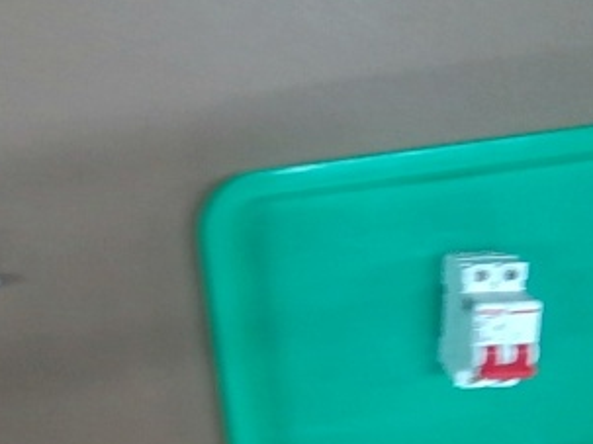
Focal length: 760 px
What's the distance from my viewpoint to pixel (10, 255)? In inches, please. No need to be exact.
around 18 in
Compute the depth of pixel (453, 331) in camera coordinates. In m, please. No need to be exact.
around 0.47 m
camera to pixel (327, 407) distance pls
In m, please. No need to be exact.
around 0.50 m
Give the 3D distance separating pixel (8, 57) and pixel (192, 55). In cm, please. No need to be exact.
around 11 cm
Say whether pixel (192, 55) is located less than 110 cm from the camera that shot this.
yes
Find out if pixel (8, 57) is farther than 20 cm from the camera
yes
